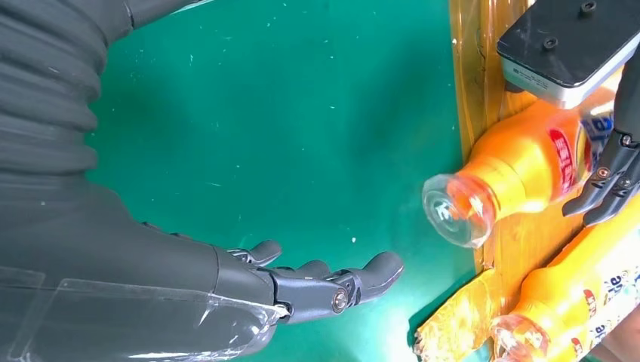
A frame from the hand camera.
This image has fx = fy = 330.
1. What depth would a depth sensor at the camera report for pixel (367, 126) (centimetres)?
23 centimetres
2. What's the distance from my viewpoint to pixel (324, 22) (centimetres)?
19 centimetres
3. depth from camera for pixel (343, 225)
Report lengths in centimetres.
25 centimetres
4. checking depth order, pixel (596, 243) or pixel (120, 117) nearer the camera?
pixel (120, 117)
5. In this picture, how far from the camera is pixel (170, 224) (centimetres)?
19 centimetres
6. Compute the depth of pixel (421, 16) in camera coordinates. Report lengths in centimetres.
22 centimetres
